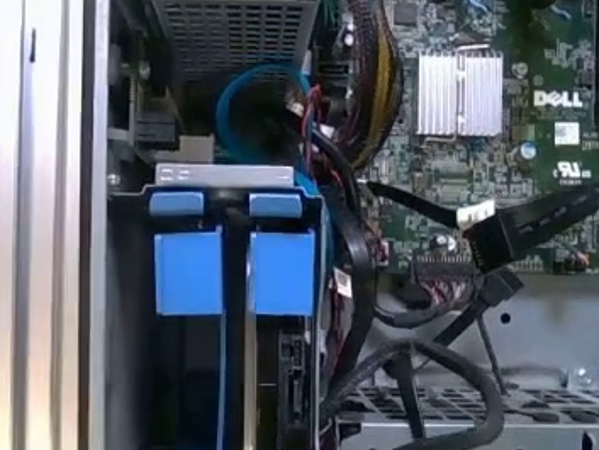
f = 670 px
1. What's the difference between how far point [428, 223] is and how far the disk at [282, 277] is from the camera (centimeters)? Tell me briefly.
Relative to the camera, point [428, 223] is deeper than the disk at [282, 277] by 14.3 cm.
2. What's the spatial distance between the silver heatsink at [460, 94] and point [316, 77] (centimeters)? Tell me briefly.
The Euclidean distance from the silver heatsink at [460, 94] to point [316, 77] measures 7.4 cm.
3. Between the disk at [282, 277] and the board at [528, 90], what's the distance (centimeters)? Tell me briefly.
The board at [528, 90] lies at a distance from the disk at [282, 277] of about 21.4 cm.
